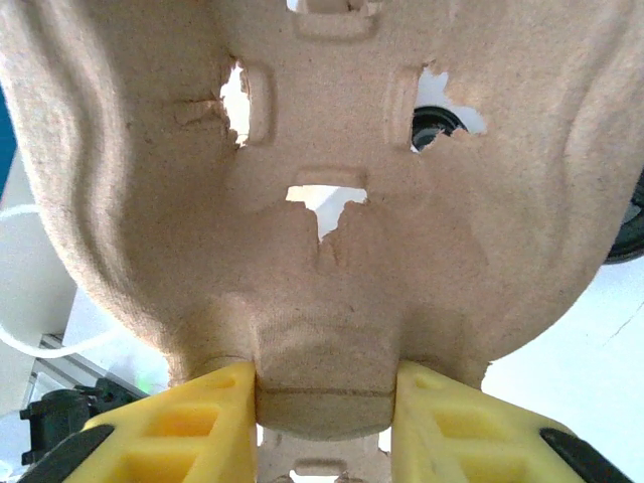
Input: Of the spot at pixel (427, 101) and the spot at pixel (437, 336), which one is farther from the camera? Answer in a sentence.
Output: The farther one is the spot at pixel (427, 101).
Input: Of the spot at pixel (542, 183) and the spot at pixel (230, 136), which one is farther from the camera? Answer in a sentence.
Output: The farther one is the spot at pixel (230, 136).
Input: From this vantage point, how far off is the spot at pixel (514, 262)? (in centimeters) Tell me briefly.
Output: Depth: 8.2cm.
